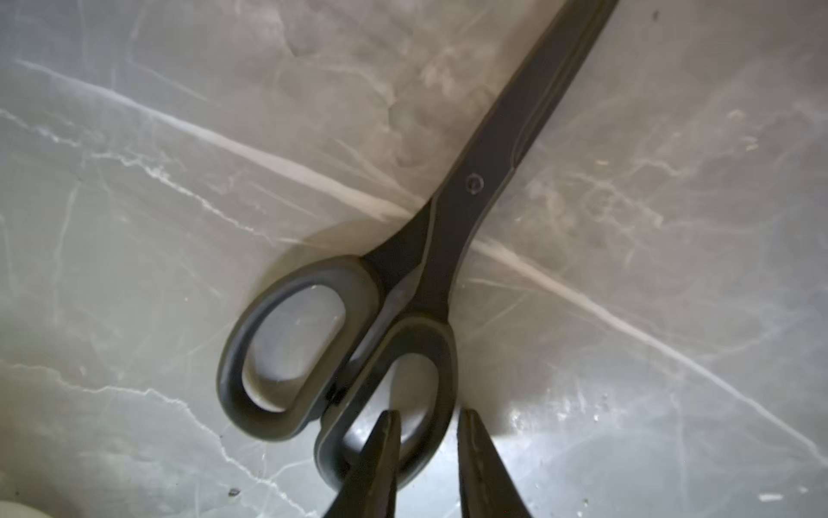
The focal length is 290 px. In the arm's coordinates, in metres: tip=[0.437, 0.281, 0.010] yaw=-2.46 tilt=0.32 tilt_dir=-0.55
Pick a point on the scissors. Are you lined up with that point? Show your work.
Scissors: at (429, 243)
Going straight down, the gripper lands at: (421, 426)
Gap right in the picture ≈ 0.003 m
Gap up in the picture ≈ 0.057 m
Picture right, in the arm's axes = (cos(yaw), sin(yaw)) = (cos(-2.46), sin(-2.46)) = (-0.777, -0.630)
Picture up, in the arm's axes = (-sin(yaw), cos(yaw)) = (0.630, -0.777)
Move = gap right · picture right + gap up · picture up = 0.003 · (-0.777, -0.630) + 0.057 · (0.630, -0.777) = (0.034, -0.046) m
New position = tip + move = (0.437, 0.281) + (0.034, -0.046) = (0.471, 0.235) m
Length of the move = √(0.034² + (-0.046)²) = 0.057 m
Lined up (within 0.02 m)? 0.057 ≥ 0.02, so no
